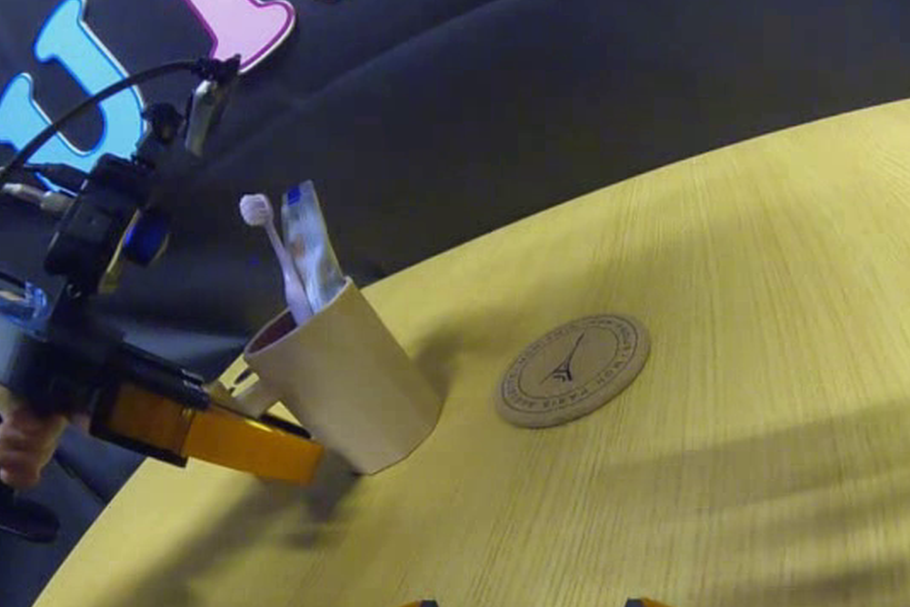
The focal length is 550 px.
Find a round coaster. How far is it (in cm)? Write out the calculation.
Position in the image: (575, 367)
Opposite edges: (500, 414), (643, 328)
Apparent span = sqrt((643 - 500)^2 + (414 - 328)^2) = 167 px
True span ≈ 9.5 cm
Distance from the camera = focal length * true span / apparent span = 550 * 9.5 / 167 = 31.3 cm
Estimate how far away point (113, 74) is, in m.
0.419
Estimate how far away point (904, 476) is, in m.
0.143
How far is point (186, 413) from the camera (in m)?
0.240
